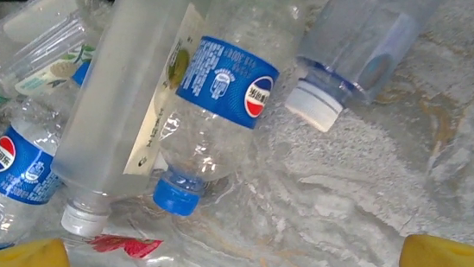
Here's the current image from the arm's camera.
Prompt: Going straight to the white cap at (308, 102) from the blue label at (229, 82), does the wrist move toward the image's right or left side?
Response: right

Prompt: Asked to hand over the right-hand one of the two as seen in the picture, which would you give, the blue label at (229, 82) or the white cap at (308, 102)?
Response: the white cap

